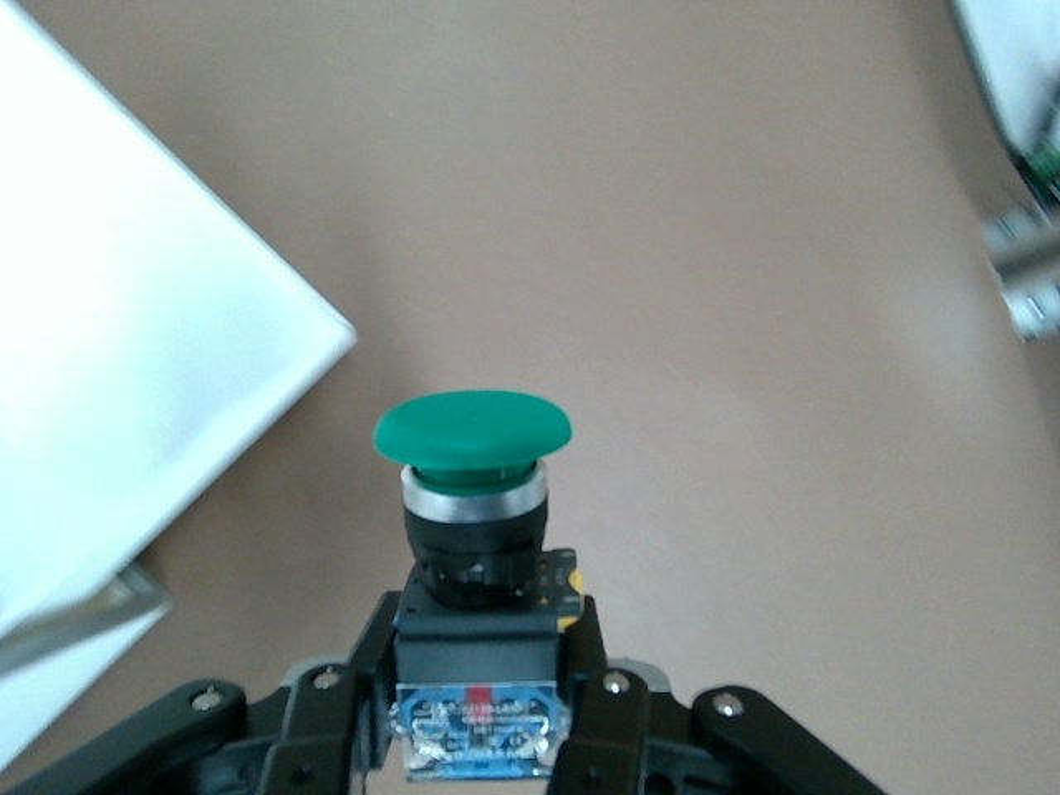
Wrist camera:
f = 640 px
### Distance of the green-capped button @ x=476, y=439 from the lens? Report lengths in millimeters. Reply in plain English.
From the lens, the green-capped button @ x=476, y=439 is about 117 mm away.

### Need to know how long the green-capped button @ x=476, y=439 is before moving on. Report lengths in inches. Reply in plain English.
Measured along its longest side, the green-capped button @ x=476, y=439 is about 1.4 in.

